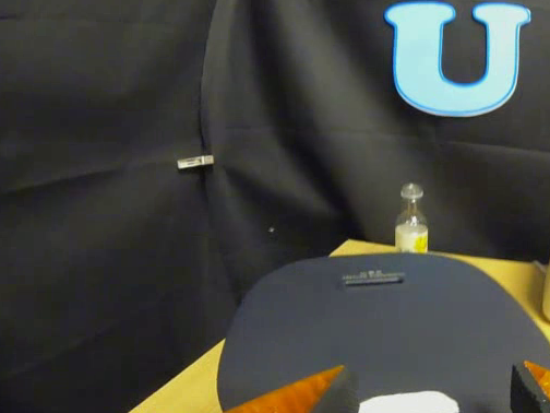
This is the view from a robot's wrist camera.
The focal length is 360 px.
Give the depth of the matt dark lid near column 392, row 326 relative to the camera. (in mm) Digits only.
231
Give the depth of the spot at column 167, row 338 relative to the camera. (in mm) Digits only.
862
Give the depth of the spot at column 350, row 183 relative to the camera. (in mm) Digits only.
813
Give the depth of the spot at column 247, row 143 relative to the camera. (in mm) Digits only.
942
Give the depth of the spot at column 254, row 232 relative to the camera. (in mm) Digits only.
981
